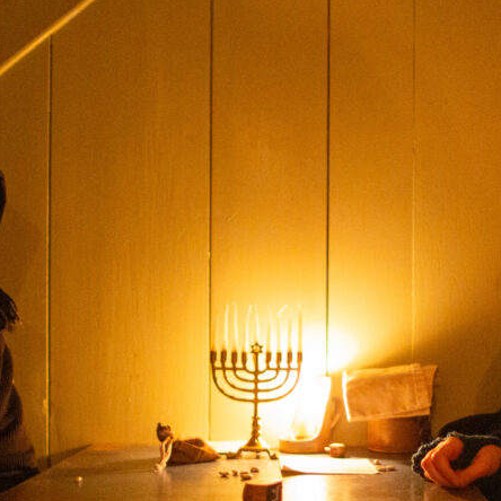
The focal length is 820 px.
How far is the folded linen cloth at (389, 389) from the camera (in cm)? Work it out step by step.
Edge pixels: (343, 396), (433, 388)
True size ≈ 20.6 cm
Apparent size = √((433 - 343)² + (396 - 388)²) = 90 px
Distance = focal length × true size / apparent size = 820 × 20.6 / 90 = 187.7 cm
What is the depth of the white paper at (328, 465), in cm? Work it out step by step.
Edge pixels: (280, 464), (375, 464)
True size ≈ 19.8 cm
Apparent size = 375 - 280 = 95 px
Distance = focal length × true size / apparent size = 820 × 19.8 / 95 = 170.9 cm
